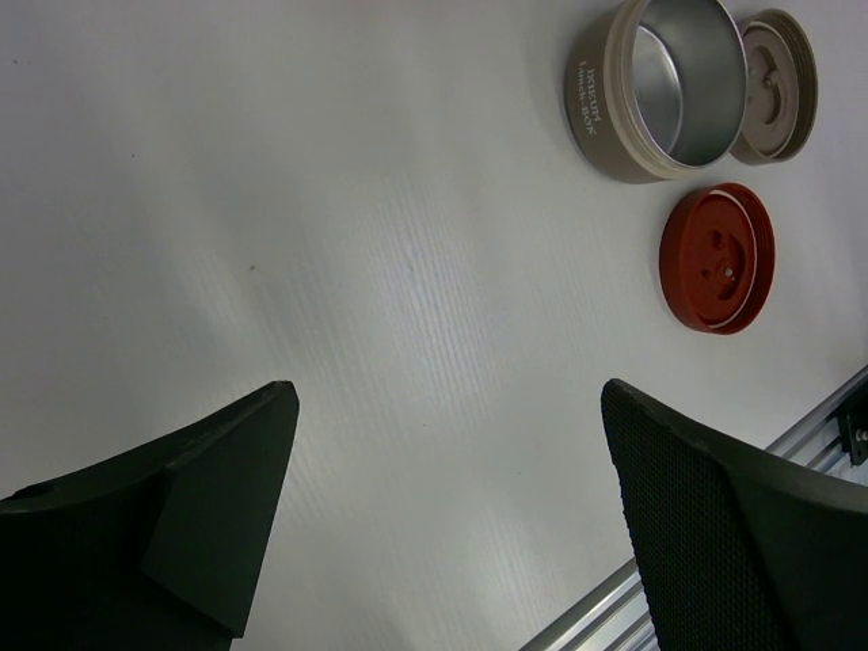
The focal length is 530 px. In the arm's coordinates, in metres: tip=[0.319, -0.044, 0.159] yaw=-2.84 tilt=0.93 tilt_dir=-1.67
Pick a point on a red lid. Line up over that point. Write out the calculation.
Red lid: at (719, 238)
Going straight down, the gripper lands at: (320, 355)
Error right in the image ≈ 0.319 m
Error up in the image ≈ 0.078 m
Image right, in the arm's axes = (cos(yaw), sin(yaw)) = (cos(-2.84), sin(-2.84)) = (-0.955, -0.297)
Image up, in the arm's axes = (-sin(yaw), cos(yaw)) = (0.297, -0.955)
Move = error right × image right + error up × image up = 0.319 × (-0.955, -0.297) + 0.078 × (0.297, -0.955) = (-0.281, -0.169) m
Target = tip + move = (0.319, -0.044) + (-0.281, -0.169) = (0.038, -0.213) m
Length of the move = √((-0.281)² + (-0.169)²) = 0.328 m
Lined up already (within 0.02 m)? 0.328 ≥ 0.02, so no
